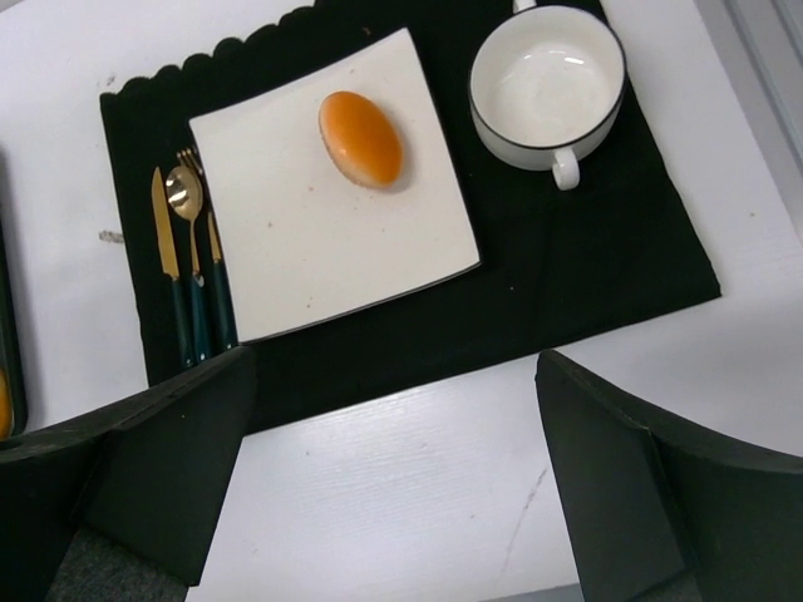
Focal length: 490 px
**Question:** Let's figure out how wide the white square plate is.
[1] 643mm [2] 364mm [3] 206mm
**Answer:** 3

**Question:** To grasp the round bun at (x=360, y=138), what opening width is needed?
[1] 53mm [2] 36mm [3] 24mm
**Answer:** 1

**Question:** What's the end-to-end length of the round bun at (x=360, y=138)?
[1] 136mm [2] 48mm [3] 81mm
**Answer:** 3

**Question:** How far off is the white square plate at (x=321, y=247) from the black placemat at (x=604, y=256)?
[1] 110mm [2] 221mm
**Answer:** 2

